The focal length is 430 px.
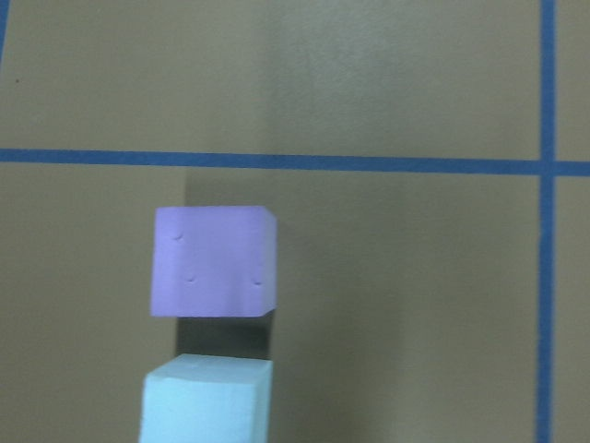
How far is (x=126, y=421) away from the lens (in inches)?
11.55

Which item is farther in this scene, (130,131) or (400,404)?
(130,131)

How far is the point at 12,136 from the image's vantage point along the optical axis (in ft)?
1.058

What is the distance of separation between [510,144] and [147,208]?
0.260 meters

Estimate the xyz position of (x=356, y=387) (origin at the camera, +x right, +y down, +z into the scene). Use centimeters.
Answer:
(4.1, 11.2, 28.5)

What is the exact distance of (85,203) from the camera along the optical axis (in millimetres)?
312

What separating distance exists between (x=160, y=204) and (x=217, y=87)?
0.096 metres

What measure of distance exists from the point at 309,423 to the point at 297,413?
0.010 m

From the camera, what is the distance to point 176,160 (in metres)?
0.311

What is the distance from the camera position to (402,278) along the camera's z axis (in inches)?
11.41

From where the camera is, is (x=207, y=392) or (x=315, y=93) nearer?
(x=207, y=392)

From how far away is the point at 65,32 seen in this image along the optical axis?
328mm

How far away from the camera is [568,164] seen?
0.290 m

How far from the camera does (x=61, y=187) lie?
0.315 metres

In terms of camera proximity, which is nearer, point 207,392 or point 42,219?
point 207,392

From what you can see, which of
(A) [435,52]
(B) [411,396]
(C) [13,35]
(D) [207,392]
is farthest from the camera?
(C) [13,35]

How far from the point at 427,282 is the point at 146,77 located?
0.829 feet

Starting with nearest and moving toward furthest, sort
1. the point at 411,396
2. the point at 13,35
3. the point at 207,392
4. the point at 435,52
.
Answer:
1. the point at 207,392
2. the point at 411,396
3. the point at 435,52
4. the point at 13,35

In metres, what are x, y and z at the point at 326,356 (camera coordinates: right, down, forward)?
(0.021, 0.093, 0.288)

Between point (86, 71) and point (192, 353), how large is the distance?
0.741 feet

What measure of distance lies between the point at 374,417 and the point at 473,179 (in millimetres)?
174

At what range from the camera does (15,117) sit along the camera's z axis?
32.4 centimetres

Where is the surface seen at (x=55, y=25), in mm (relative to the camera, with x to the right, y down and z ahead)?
(-186, -151, 330)
